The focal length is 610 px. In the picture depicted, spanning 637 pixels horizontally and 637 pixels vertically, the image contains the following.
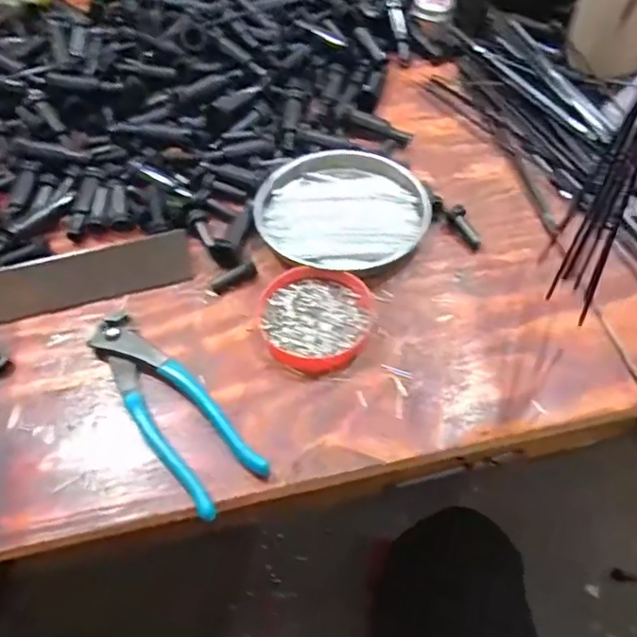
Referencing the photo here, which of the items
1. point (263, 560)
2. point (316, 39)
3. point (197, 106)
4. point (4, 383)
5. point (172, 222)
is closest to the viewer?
point (4, 383)

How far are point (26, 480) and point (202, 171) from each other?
28.2 centimetres

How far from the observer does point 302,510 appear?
1.120m

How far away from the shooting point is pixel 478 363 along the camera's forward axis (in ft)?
1.370

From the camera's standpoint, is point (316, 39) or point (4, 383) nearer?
point (4, 383)

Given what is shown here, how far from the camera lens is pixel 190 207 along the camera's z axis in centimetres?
48.7

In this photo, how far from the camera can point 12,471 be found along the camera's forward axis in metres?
0.382

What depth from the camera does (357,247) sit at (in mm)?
478

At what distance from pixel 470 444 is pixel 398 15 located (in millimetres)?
465

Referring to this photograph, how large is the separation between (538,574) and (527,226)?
856 millimetres

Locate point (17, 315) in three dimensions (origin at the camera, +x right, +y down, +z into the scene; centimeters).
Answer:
(-22.4, -0.2, 45.2)

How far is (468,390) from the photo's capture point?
0.403 meters

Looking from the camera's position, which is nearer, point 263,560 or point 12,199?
point 12,199

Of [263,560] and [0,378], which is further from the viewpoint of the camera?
[263,560]

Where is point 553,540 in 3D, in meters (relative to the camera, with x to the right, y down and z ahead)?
(0.427, 0.403, 1.105)

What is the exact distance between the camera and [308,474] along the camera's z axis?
14.75 inches

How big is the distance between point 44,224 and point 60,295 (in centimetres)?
7.2

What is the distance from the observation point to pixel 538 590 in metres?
1.098

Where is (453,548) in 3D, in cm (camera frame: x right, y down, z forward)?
(12.8, 21.9, 57.9)

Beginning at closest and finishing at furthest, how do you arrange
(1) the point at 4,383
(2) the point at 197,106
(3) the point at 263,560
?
(1) the point at 4,383
(2) the point at 197,106
(3) the point at 263,560

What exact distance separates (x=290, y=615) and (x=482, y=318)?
32.64 inches

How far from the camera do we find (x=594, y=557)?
106.5cm

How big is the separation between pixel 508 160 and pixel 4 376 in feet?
1.454
